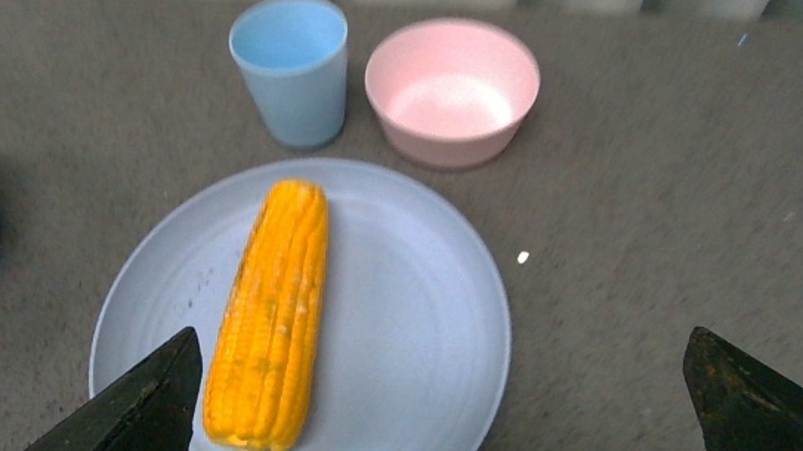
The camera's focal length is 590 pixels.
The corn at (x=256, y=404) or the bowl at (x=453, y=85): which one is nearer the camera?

I'd say the corn.

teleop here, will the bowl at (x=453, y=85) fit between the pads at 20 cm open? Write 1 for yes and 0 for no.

1

